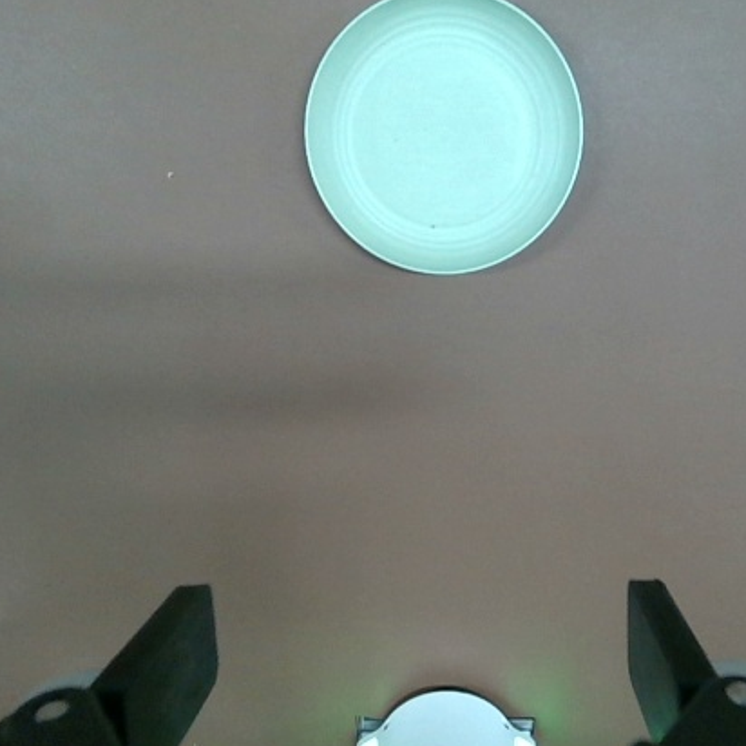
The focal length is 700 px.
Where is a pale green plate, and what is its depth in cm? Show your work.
Position in the image: (442, 129)
Endpoints: (305, 130), (582, 130)
Apparent size = 582 - 305 = 277 px
Actual size ≈ 22.9 cm
Distance = focal length · actual size / apparent size = 700 · 22.9 / 277 = 57.9 cm
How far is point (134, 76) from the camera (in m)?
0.573
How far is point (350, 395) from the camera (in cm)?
64.0
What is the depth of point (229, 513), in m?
0.664
